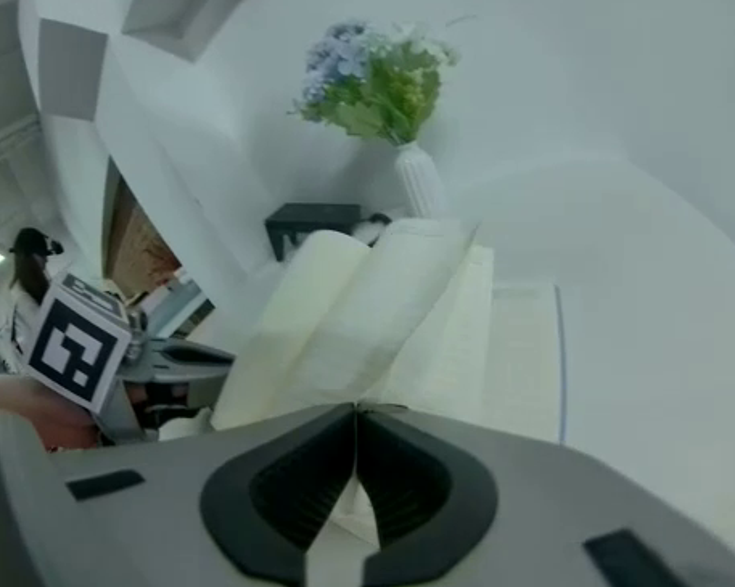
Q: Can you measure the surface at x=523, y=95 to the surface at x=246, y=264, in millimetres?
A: approx. 654 millimetres
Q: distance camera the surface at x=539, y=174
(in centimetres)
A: approx. 34.0 centimetres
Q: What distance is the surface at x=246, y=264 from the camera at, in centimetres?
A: approx. 55.3 centimetres
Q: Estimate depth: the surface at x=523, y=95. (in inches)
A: approx. 10.9 inches
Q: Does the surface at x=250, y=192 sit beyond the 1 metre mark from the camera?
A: no
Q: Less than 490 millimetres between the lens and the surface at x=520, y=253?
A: yes
